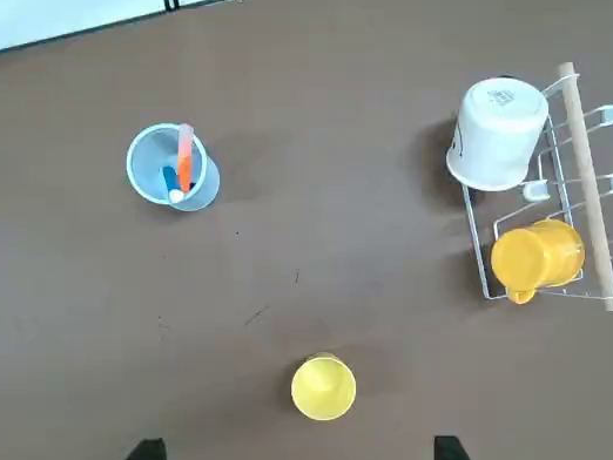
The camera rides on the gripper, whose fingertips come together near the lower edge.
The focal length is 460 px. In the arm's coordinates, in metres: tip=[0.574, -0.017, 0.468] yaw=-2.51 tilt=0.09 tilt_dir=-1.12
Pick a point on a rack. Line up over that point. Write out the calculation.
Rack: pixel (594, 196)
Spot straight below the gripper: (318, 310)
Gap right in the image ≈ 0.274 m
Gap up in the image ≈ 0.127 m
Image right, in the arm's axes = (cos(yaw), sin(yaw)) = (cos(-2.51), sin(-2.51)) = (-0.807, -0.590)
Image up, in the arm's axes = (-sin(yaw), cos(yaw)) = (0.590, -0.807)
Move = gap right × image right + gap up × image up = 0.274 × (-0.807, -0.590) + 0.127 × (0.590, -0.807) = (-0.146, -0.264) m
Target = tip + move = (0.574, -0.017) + (-0.146, -0.264) = (0.428, -0.281) m
Distance to move = √((-0.146)² + (-0.264)²) = 0.302 m
Lined up already (within 0.02 m)? 0.302 ≥ 0.02, so no
